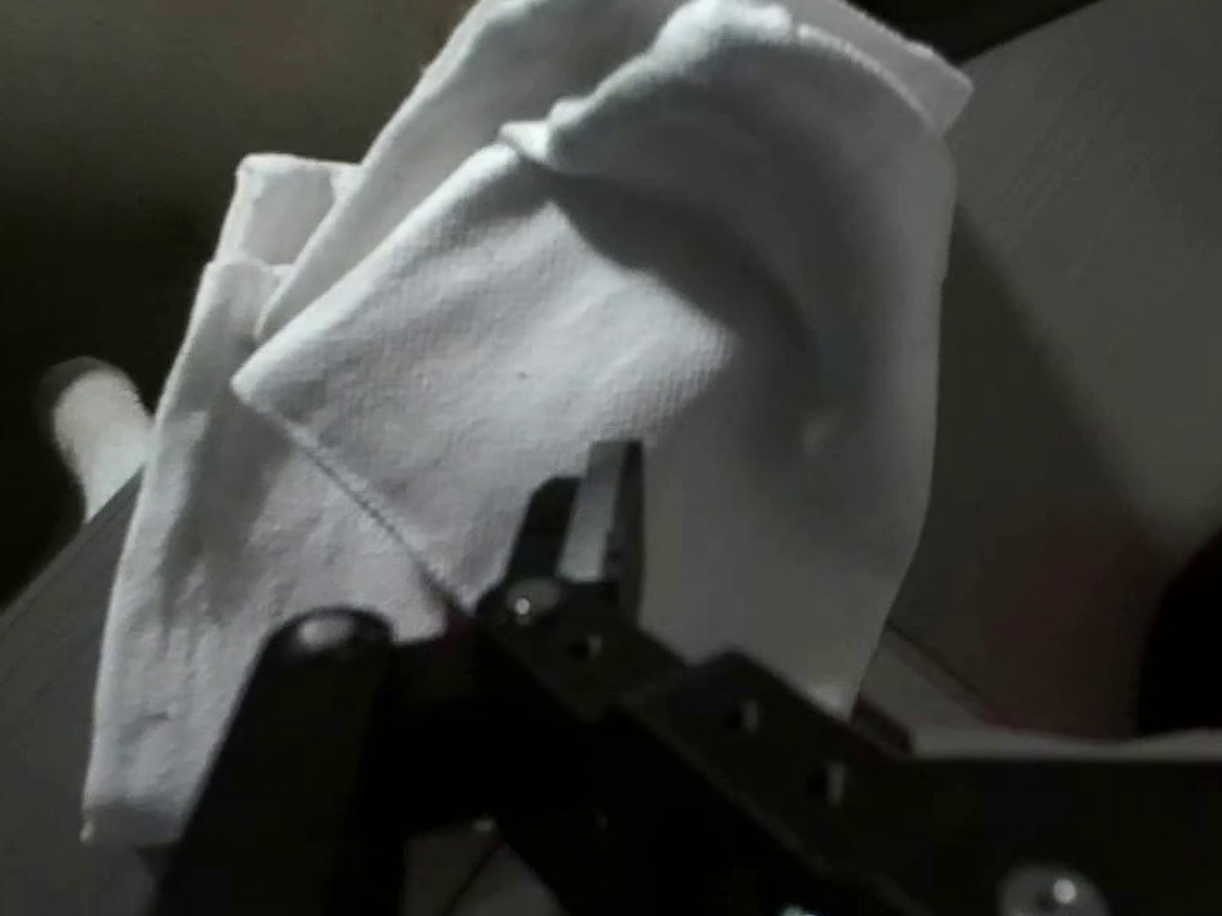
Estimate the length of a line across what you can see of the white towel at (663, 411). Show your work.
Physical size ≈ 15.0 cm
Endpoints: (178, 361), (930, 439)
Size in the image = √((930 − 178)² + (439 − 361)²) = 756 px
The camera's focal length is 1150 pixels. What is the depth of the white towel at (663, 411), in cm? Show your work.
Distance = focal length × physical size / size in the image = 1150 × 15.0 / 756 = 22.8 cm
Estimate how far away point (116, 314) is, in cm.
101.7
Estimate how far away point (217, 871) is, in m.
0.080
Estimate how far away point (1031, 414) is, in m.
0.333
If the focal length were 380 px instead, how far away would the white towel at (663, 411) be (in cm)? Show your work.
Distance = focal length × physical size / size in the image = 380 × 15.0 / 756 = 7.5 cm
